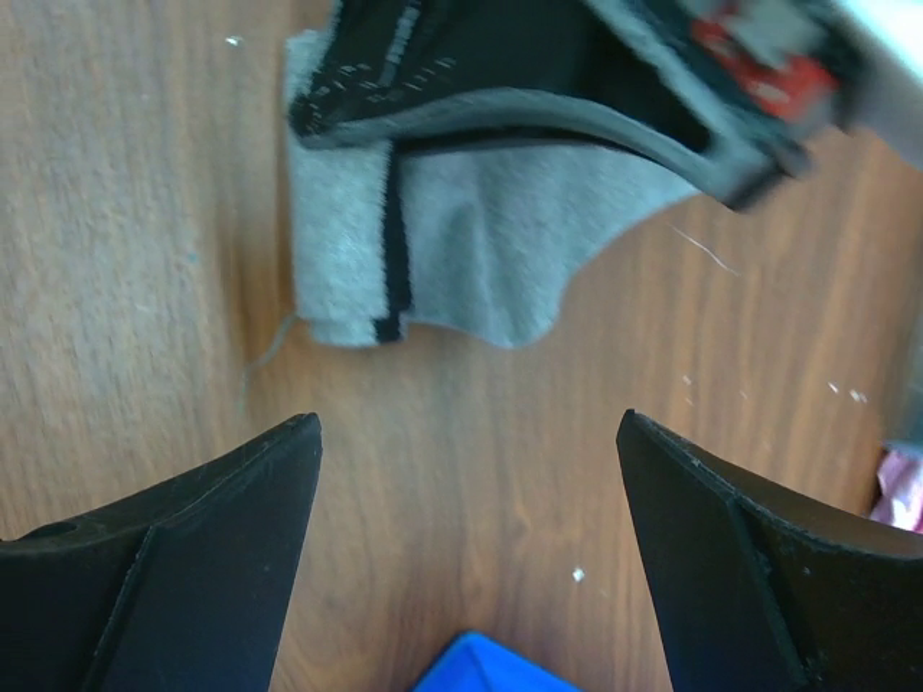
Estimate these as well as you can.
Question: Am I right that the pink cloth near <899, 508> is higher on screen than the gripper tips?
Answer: No

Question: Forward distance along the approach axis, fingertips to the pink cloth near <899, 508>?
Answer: ~5.3 centimeters

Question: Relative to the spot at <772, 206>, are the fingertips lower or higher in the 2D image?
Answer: Lower

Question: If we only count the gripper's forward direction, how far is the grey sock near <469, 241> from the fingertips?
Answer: ~7.5 centimeters

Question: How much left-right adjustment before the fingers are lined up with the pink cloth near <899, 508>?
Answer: Right: 23.9 centimeters

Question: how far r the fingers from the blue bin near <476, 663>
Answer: ~14.5 centimeters

